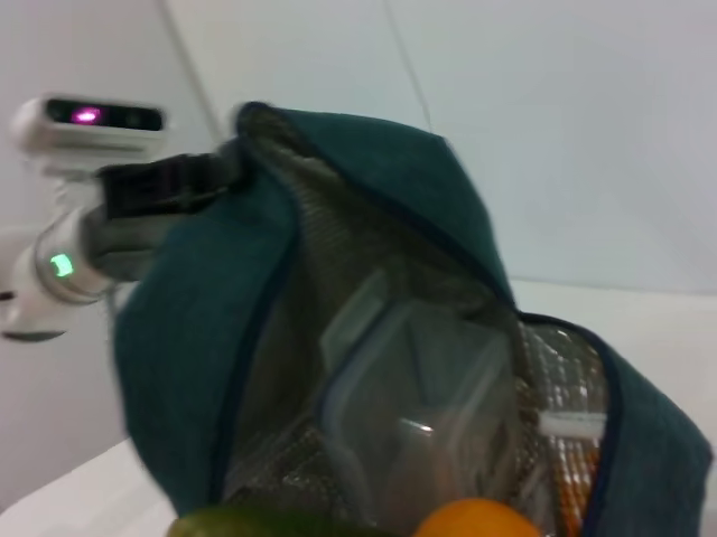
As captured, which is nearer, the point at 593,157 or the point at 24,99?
the point at 593,157

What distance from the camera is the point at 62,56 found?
3.982ft

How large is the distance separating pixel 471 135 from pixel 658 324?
25.9 cm

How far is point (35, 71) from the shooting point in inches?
47.30

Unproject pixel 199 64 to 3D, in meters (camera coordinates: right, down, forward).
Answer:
(-0.286, -0.357, 1.177)

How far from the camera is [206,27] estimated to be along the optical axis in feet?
3.515

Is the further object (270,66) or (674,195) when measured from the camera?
(270,66)

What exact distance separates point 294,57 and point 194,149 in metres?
0.504

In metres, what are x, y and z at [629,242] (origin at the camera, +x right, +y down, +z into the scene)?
(0.230, -0.025, 0.597)

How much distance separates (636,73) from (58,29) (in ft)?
3.462

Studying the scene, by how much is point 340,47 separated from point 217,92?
1.499ft

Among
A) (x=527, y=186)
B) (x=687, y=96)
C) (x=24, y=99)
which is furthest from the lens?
(x=24, y=99)

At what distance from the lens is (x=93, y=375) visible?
1.303m

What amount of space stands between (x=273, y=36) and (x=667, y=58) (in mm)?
546

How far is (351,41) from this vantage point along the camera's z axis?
0.759m

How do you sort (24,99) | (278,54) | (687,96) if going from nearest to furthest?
(687,96)
(278,54)
(24,99)

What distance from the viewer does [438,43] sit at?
65.1 centimetres

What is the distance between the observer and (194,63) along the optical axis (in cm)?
119.5

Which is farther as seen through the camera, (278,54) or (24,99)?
(24,99)

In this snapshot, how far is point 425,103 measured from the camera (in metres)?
0.711

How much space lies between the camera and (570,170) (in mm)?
606

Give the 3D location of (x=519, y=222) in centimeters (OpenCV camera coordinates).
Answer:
(15.7, -5.0, 69.4)

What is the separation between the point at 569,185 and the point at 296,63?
424 millimetres
